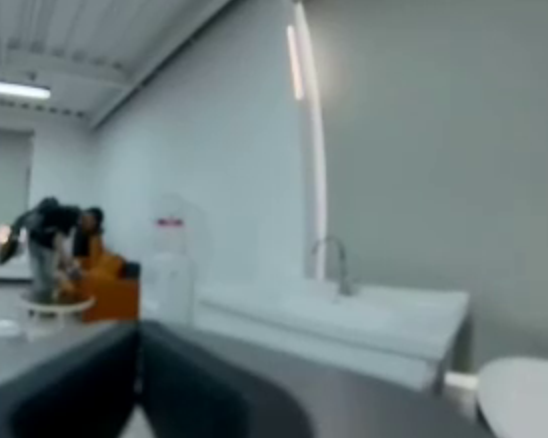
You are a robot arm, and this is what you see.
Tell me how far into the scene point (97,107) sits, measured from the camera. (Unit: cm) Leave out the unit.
387.2
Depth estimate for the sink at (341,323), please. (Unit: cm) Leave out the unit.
99.5
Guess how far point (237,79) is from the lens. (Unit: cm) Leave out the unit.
201.4
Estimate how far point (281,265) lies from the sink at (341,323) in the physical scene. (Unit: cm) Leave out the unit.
79.3
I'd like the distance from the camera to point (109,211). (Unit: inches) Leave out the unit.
145.2
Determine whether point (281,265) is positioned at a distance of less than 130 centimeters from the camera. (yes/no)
no
